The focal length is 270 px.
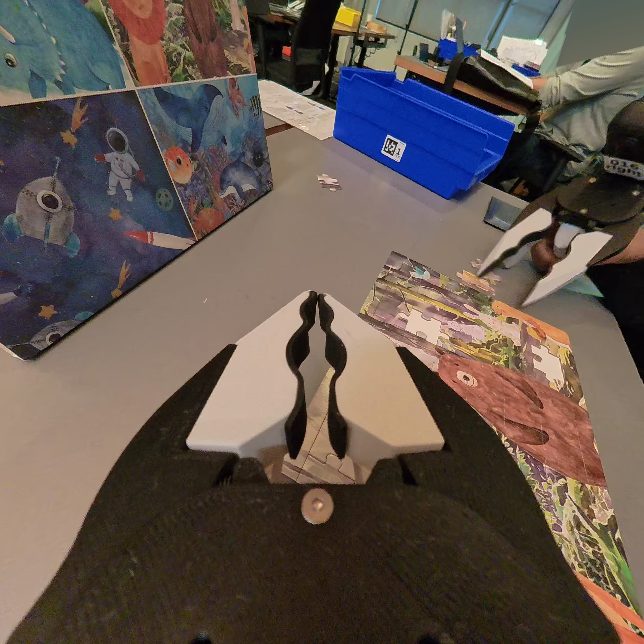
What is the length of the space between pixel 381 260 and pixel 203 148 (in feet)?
0.672

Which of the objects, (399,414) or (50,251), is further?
(50,251)

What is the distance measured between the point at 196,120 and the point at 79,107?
0.302ft

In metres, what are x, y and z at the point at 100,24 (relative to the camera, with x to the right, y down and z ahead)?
(-0.127, -0.171, 0.155)

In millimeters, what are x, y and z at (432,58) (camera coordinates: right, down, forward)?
(677, -1621, 1660)

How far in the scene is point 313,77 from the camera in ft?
6.546

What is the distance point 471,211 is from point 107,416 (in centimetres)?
54.7

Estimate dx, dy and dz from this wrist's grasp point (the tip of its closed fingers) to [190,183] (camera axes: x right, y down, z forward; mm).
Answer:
(-115, -106, 82)

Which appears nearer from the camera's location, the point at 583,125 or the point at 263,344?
the point at 263,344

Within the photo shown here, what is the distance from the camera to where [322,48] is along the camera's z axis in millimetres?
1893

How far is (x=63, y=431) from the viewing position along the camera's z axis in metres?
0.143

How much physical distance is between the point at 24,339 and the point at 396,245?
33.9cm

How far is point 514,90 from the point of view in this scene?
1.175 m

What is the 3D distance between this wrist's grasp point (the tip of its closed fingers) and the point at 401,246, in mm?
229

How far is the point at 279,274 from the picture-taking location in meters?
0.257

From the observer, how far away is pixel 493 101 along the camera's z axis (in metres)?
1.243

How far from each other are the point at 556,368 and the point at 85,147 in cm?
41.2

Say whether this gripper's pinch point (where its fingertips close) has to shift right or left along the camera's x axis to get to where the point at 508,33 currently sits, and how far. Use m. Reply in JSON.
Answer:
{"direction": "right", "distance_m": 3.041}

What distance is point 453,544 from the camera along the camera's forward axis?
45 mm

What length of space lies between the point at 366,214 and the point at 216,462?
0.369 meters

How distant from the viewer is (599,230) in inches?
11.09

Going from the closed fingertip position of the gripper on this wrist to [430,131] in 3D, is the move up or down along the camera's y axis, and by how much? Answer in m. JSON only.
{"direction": "up", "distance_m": 0.288}

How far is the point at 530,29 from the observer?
428.7 centimetres

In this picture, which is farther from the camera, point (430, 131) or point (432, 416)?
point (430, 131)

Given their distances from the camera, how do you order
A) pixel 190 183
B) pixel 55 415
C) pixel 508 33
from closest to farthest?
pixel 55 415 → pixel 190 183 → pixel 508 33

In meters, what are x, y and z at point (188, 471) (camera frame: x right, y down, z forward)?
(-0.029, 0.033, 0.059)

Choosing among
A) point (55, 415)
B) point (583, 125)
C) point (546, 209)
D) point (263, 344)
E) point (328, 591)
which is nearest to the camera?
point (328, 591)
